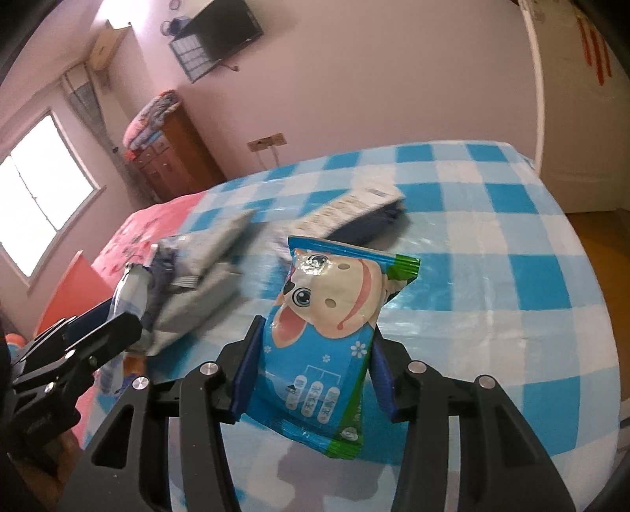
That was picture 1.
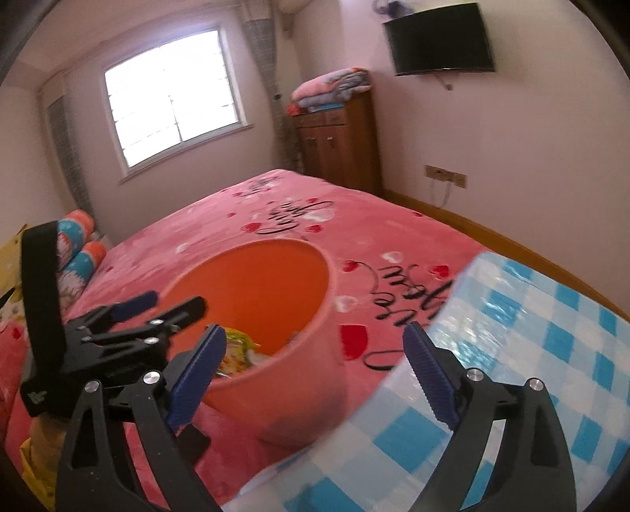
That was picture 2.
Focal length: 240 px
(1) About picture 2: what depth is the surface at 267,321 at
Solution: around 34.2cm
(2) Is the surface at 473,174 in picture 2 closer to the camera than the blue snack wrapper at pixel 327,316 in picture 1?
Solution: no
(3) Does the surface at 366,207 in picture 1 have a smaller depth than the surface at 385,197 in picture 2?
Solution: yes
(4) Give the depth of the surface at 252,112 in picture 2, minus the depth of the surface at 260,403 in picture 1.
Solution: 208.3cm
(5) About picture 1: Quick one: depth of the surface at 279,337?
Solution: around 10.4cm
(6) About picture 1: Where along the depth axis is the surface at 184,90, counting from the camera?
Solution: around 135.6cm
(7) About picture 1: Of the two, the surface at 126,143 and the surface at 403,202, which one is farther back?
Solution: the surface at 126,143
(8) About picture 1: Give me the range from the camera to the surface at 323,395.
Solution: around 8.6cm
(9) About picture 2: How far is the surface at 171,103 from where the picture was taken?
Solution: around 177.3cm
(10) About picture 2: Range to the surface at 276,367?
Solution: around 14.9cm
